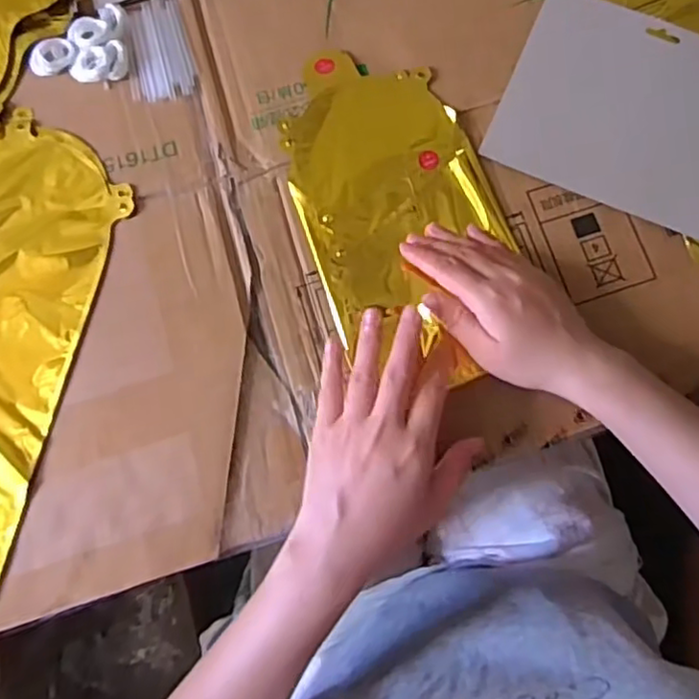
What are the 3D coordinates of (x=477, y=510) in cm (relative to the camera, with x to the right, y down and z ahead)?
(11.8, 13.7, 59.4)

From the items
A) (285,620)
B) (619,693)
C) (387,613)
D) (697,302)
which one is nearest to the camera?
(619,693)

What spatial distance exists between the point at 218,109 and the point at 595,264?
1.005 ft

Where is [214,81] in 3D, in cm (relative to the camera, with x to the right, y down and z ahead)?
(-10.3, -21.0, 47.7)

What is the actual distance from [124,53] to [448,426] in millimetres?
373

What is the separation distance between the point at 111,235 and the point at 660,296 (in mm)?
394

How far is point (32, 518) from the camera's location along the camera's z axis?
44.6 centimetres

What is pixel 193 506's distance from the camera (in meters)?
0.44

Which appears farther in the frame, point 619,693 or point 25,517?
point 25,517

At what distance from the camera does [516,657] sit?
0.37 metres

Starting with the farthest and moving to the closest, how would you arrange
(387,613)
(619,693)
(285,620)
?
1. (387,613)
2. (285,620)
3. (619,693)

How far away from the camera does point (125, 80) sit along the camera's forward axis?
482 mm

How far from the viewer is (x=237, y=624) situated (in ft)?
1.31

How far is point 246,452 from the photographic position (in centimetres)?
44.5

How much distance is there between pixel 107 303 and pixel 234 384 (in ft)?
0.35

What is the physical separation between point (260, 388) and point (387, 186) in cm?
16.8

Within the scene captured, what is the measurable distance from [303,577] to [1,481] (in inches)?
8.34

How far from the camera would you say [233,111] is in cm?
47.3

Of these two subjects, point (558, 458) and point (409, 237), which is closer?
point (409, 237)

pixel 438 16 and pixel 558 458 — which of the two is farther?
pixel 558 458

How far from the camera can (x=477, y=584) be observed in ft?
1.66

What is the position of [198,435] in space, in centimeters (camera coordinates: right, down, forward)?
(-9.6, 5.1, 44.4)

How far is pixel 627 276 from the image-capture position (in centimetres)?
44.0
